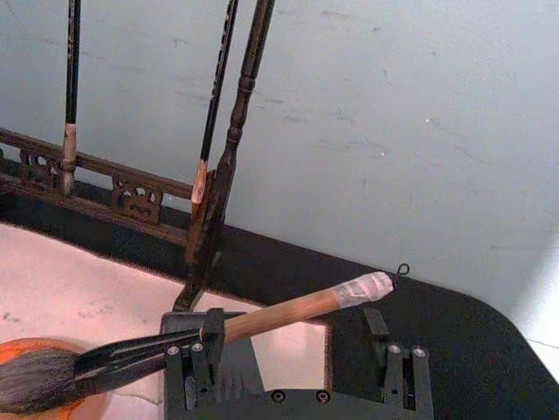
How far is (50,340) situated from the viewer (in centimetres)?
23.8

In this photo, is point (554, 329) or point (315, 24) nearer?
point (315, 24)

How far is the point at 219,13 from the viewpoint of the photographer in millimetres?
398

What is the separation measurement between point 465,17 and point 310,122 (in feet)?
0.646

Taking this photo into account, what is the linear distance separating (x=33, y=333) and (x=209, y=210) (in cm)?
16.0

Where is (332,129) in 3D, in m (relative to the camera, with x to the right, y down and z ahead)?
(0.068, -0.101, 0.426)

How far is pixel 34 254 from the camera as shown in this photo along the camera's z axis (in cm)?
33.2

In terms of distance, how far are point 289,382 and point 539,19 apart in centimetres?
43.2

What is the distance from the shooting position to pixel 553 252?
1.449 ft

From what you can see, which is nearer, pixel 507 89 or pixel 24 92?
pixel 507 89

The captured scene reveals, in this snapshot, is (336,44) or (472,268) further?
(472,268)

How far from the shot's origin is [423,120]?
0.406 m

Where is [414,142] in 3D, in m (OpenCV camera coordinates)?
(0.167, -0.083, 0.417)

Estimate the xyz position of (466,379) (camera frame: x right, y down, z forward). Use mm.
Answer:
(179, 160, 323)

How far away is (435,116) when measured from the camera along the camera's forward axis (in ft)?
1.322

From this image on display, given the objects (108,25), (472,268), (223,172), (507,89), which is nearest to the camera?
(223,172)

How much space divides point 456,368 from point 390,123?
0.899ft

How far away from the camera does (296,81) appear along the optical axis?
413 millimetres

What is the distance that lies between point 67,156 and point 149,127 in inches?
6.97

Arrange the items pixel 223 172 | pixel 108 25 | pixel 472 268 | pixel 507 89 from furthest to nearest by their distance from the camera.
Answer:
1. pixel 472 268
2. pixel 108 25
3. pixel 507 89
4. pixel 223 172

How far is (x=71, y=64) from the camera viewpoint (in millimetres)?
270

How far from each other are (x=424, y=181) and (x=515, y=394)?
0.788 feet

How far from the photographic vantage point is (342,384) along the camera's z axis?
284 millimetres
